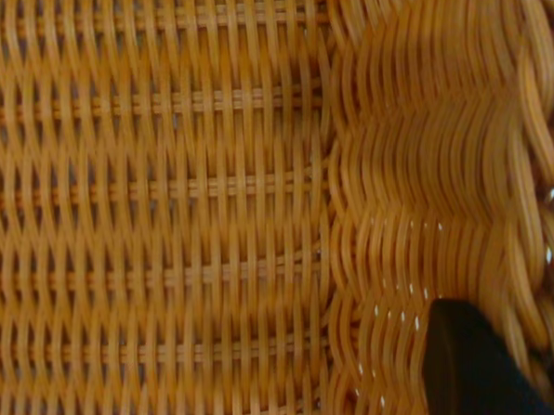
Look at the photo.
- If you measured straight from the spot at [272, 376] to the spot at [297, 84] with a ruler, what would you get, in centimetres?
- I'd say 8.7 cm.
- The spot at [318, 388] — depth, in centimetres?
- 17.0 cm from the camera.
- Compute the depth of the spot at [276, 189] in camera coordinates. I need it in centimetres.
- Around 16.4 cm.
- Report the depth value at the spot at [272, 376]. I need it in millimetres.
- Close to 171 mm.
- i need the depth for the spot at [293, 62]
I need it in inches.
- It's about 6.3 in away.
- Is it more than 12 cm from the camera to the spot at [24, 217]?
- Yep.
